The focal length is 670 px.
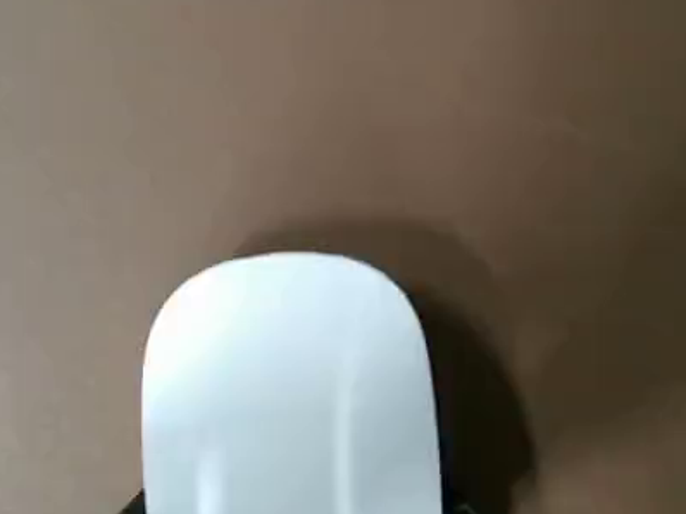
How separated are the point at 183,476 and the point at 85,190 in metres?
0.063

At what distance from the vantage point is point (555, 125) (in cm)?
14.2

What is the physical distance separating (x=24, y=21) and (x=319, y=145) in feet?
0.216

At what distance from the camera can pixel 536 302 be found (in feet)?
0.482

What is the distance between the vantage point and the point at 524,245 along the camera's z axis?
0.145 metres

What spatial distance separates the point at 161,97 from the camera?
0.458 ft

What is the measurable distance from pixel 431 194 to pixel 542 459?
0.216 ft

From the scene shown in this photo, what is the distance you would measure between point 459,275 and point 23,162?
0.096 m

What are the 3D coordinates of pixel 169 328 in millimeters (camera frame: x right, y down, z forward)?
(-35, 15, 136)

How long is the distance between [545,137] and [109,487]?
124mm

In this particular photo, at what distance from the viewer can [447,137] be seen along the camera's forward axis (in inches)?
5.58

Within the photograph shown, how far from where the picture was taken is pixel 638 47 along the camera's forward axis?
14.0 cm

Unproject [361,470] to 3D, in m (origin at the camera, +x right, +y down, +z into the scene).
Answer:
(0.004, 0.043, 0.134)

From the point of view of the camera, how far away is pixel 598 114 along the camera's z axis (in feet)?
0.465

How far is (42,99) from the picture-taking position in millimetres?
139

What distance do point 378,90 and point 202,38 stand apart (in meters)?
0.038

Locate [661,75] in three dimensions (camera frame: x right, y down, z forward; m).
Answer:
(0.068, -0.039, 0.141)

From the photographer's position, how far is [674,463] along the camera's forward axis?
6.01 inches
